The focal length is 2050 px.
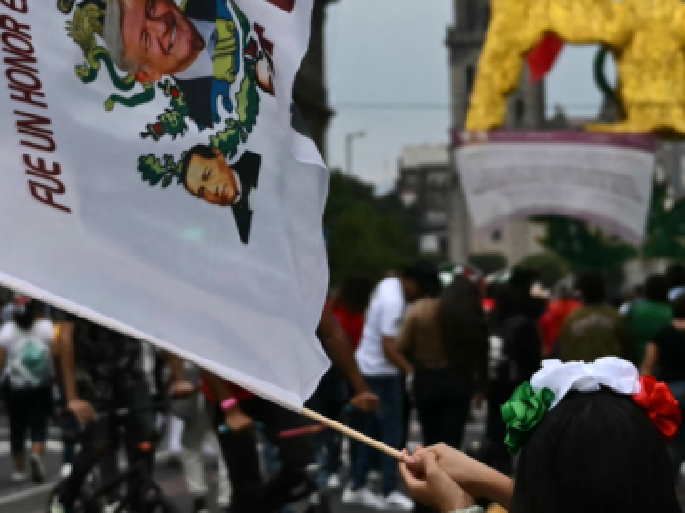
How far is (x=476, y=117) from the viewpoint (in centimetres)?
3107

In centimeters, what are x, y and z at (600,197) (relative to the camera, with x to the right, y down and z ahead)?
(349, -80, 2760)

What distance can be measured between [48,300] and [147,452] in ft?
23.2

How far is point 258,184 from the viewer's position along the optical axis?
4.49 m

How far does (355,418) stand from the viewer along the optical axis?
15.0 metres

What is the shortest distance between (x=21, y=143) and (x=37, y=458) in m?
12.6

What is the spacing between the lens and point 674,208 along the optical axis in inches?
1362

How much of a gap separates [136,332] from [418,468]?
0.79 m

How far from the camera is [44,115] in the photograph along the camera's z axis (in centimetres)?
432

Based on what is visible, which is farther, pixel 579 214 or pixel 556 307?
pixel 579 214

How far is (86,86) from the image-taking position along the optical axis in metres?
4.38

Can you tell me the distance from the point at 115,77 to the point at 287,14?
54 centimetres

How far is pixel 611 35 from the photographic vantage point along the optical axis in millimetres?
31620

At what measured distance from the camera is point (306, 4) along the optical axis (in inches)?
191

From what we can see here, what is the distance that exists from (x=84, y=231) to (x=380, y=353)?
11187 mm

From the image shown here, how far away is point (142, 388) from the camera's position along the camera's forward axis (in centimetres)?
1176

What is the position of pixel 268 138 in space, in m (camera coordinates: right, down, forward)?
(-0.16, -0.26, 4.58)

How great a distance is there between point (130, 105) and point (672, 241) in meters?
30.6

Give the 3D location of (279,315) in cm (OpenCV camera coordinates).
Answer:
(-13, 12, 434)
